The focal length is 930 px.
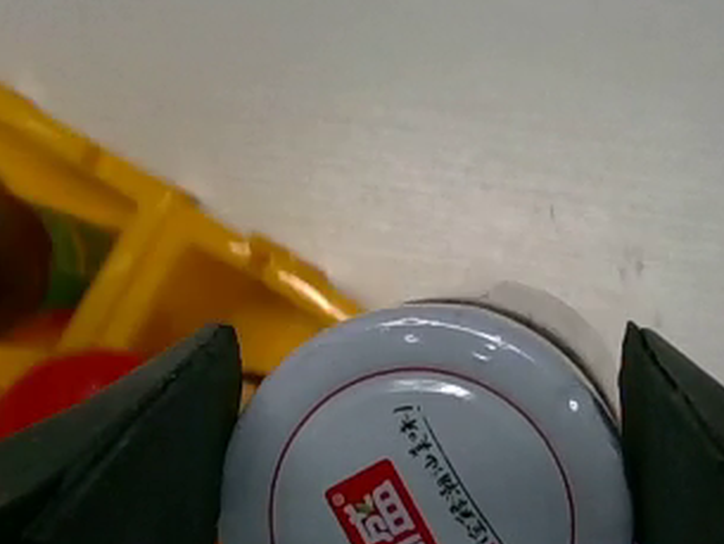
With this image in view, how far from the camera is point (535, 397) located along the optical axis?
0.399 ft

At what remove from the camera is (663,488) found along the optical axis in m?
0.114

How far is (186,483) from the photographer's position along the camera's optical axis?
12.5 cm

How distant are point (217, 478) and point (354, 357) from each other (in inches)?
1.11

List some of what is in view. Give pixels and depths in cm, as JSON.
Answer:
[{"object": "silver-lidded jar", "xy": [426, 509], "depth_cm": 12.6}]

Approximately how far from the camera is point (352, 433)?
0.129 meters

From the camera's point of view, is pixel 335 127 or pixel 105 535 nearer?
pixel 105 535

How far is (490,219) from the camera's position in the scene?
376mm

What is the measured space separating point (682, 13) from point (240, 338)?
0.741 feet

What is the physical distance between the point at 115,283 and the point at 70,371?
71mm

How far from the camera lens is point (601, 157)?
0.370 m

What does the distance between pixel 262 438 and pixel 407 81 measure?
0.279 metres

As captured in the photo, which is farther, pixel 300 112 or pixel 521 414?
pixel 300 112

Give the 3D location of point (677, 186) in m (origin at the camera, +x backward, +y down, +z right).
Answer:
(-0.362, -0.034, 0.127)

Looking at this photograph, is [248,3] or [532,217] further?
[248,3]

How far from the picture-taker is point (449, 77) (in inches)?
15.25

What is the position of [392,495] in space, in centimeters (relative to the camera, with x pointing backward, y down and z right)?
(-12.7, 3.0, 0.4)

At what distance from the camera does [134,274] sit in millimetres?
320
